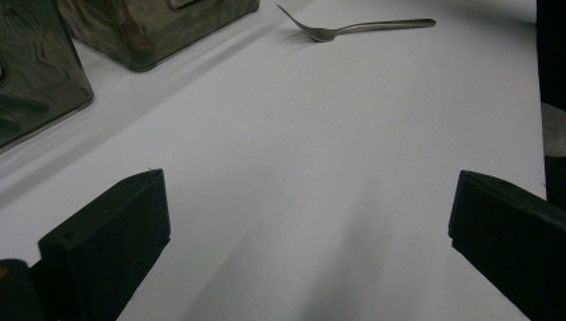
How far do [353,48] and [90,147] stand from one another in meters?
0.219

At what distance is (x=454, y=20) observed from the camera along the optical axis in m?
0.331

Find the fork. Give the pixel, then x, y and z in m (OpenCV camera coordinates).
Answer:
[354,28], at (0.069, -0.128, 0.281)

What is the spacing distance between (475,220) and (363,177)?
3.64 inches

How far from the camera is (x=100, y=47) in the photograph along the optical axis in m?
0.205

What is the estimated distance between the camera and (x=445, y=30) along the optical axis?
1.024 feet

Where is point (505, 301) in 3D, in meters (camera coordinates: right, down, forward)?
(0.101, 0.064, 0.131)

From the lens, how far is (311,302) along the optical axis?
0.122 metres

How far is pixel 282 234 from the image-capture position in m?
0.140

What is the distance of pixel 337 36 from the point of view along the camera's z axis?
0.892ft

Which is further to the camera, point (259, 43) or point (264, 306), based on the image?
point (259, 43)

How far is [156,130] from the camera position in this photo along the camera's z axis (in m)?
0.171

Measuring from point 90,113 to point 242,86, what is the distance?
0.317ft

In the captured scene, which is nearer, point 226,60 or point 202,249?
point 202,249

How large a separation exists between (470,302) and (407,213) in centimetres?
4.8

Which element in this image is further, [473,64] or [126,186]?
[473,64]

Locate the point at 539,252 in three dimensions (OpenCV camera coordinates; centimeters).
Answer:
(5.5, 1.9, 6.1)

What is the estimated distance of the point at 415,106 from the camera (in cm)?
21.8
